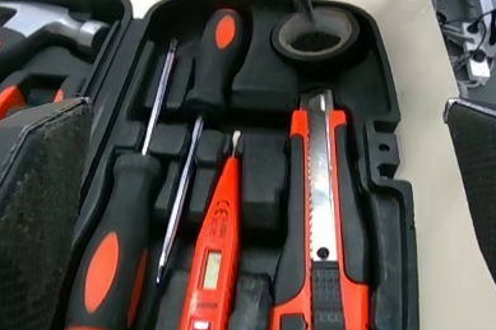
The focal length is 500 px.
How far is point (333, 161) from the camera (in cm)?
23.4
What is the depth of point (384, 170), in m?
0.229
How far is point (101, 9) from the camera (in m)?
0.331
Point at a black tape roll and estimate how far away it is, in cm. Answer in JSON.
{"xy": [344, 43], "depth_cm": 28.8}
